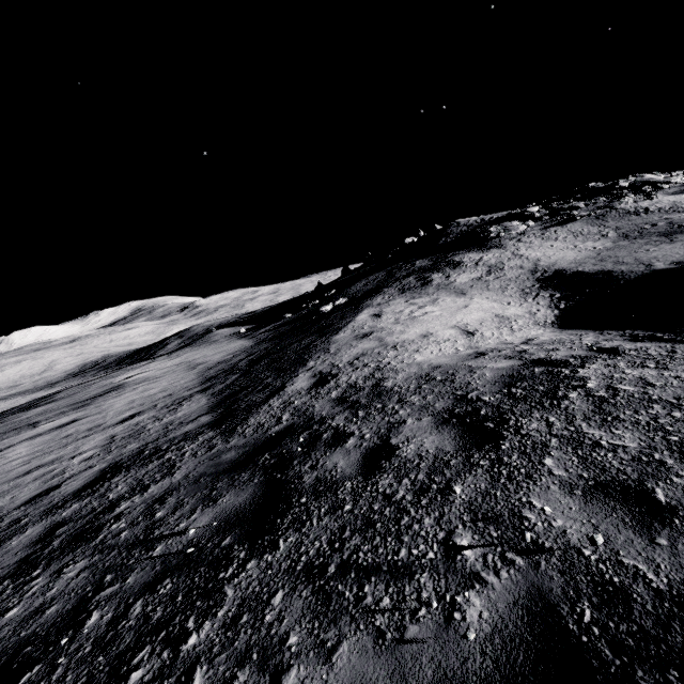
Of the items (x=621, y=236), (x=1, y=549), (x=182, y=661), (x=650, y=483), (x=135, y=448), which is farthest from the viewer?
(x=621, y=236)

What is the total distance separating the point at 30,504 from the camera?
17.4ft

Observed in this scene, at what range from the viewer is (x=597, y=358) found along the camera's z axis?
4.66 metres

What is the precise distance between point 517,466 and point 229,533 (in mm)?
2491

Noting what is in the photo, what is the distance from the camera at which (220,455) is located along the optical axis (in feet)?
16.4

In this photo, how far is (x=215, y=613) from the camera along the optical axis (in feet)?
7.15

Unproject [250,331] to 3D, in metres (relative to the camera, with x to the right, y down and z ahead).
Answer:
(-7.26, -0.81, 27.19)

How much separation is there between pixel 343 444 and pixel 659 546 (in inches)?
112

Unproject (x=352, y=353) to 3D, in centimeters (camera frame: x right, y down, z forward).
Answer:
(25, 28, 852)

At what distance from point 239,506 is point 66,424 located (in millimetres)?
10115

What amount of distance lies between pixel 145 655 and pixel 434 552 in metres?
1.83

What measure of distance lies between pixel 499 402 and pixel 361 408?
1.95m

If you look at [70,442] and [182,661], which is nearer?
[182,661]

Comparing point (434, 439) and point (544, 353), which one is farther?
point (544, 353)

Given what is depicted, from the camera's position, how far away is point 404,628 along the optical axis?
5.63ft

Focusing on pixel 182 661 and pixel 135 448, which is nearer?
pixel 182 661

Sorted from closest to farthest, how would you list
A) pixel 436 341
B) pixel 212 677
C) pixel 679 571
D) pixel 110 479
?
pixel 679 571, pixel 212 677, pixel 110 479, pixel 436 341

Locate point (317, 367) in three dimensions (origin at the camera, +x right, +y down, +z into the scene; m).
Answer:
(-0.57, 0.60, 8.11)

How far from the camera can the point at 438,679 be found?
1.46 meters

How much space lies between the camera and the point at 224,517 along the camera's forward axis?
3.28 meters

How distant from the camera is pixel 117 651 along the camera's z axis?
214 cm

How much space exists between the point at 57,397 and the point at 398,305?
16455 millimetres

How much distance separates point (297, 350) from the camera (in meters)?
11.2
